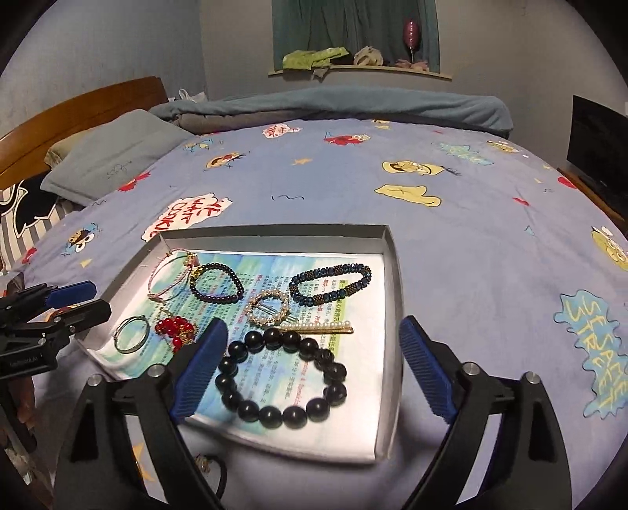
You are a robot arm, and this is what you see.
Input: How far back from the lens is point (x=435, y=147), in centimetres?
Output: 53.4 centimetres
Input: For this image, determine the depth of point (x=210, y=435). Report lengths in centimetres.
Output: 11.9 centimetres
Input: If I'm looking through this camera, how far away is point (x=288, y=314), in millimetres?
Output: 198 millimetres
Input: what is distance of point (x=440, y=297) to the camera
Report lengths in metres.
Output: 0.187 metres
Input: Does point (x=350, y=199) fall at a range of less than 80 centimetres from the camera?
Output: yes
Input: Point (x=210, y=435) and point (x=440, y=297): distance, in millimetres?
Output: 210 millimetres
